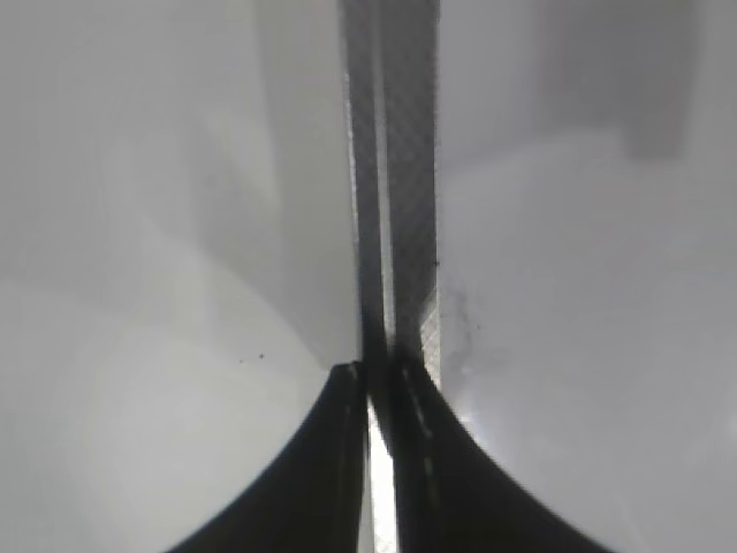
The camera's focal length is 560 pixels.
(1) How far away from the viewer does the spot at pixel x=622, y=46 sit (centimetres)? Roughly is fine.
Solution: 14 cm
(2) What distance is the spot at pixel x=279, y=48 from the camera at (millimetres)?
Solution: 142 mm
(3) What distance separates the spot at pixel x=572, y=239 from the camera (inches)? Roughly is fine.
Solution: 6 in
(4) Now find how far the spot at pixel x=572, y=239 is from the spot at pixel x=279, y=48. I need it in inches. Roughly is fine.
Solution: 4 in
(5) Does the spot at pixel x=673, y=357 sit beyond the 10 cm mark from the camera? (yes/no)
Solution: Yes
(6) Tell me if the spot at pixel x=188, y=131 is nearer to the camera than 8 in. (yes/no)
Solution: Yes
